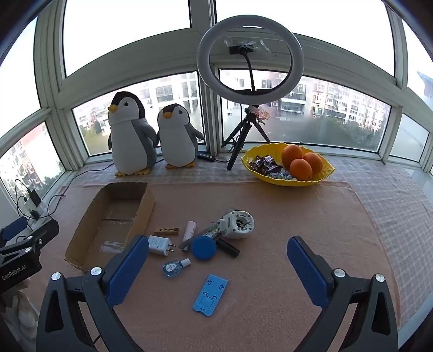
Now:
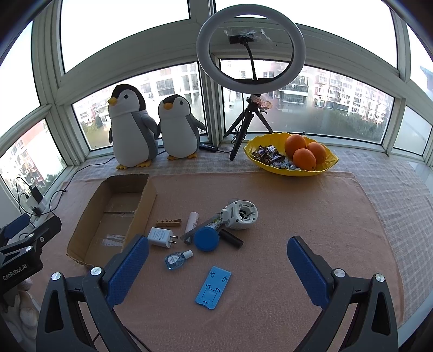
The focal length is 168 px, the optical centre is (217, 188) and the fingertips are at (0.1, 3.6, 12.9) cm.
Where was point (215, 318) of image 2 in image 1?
[212, 324]
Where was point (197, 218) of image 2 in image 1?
[195, 227]
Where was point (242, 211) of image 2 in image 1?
[239, 220]
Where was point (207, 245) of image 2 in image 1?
[204, 254]
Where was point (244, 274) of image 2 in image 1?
[241, 282]
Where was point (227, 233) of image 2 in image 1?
[224, 242]
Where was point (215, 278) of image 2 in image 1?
[212, 286]
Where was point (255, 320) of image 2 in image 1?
[251, 327]
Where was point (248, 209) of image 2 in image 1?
[245, 219]
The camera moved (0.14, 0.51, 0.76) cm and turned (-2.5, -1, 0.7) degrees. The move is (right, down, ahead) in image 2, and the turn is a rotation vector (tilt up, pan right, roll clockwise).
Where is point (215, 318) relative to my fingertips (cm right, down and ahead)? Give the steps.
Match in image 1: (212, 324)
Lens distortion: too large to triangulate
Estimated depth ≈ 21.6 cm
Right of the camera ≈ -0.3 cm
Down from the camera ≈ 21.7 cm
Offset = (right, down, depth) − fingertips = (-0.3, 21.7, 21.6) − (0.1, 3.6, 12.9) = (-0.4, 18.1, 8.7) cm
If I closed now, would that point be between the fingertips? no
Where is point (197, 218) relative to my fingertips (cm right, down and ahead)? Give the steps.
Match in image 1: (195, 227)
Lens distortion: small
With the camera's turn undone = (195, 227) rotated by (2.5, 1, -0.7) degrees = (199, 220)
Parallax in x = 199 − 197 = 2 px, too small to triangulate
Estimated depth ≈ 36.5 cm
Right of the camera ≈ -4.3 cm
Down from the camera ≈ 6.7 cm
Offset = (right, down, depth) − fingertips = (-4.3, 6.7, 36.5) − (0.1, 3.6, 12.9) = (-4.4, 3.1, 23.6) cm
If I closed now, would that point be between the fingertips? no
